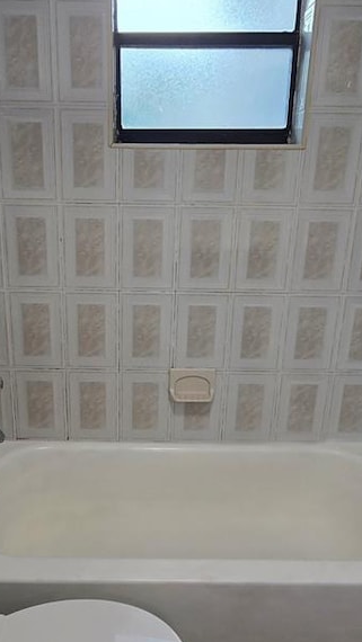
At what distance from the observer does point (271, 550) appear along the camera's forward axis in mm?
1720

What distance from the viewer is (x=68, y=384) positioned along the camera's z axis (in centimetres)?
178

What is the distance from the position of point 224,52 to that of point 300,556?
1623 millimetres

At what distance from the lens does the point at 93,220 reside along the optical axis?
5.34ft

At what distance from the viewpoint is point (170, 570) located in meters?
1.23

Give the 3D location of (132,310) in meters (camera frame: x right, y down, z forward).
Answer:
(-0.17, -0.03, 1.73)

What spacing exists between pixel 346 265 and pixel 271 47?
708mm

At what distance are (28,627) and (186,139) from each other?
1.40 m

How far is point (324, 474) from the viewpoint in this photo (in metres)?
1.83

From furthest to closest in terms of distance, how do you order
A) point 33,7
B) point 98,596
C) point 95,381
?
point 95,381 → point 33,7 → point 98,596

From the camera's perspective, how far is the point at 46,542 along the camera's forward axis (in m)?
1.68

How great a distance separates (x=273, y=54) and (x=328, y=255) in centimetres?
64

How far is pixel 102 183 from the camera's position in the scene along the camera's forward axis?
1.60 m

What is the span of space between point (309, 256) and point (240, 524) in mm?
949

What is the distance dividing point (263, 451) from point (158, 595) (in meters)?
0.75

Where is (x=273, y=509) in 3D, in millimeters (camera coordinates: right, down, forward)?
(324, 674, 1837)

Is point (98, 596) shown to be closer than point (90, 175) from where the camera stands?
Yes

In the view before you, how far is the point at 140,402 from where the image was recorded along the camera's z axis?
1818 millimetres

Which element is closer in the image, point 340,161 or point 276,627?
point 276,627

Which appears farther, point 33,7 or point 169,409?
point 169,409

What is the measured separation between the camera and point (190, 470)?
1.82 metres

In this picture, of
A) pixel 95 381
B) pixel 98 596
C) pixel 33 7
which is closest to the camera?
pixel 98 596

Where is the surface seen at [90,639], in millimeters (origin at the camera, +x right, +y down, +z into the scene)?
(-179, 629, 983)
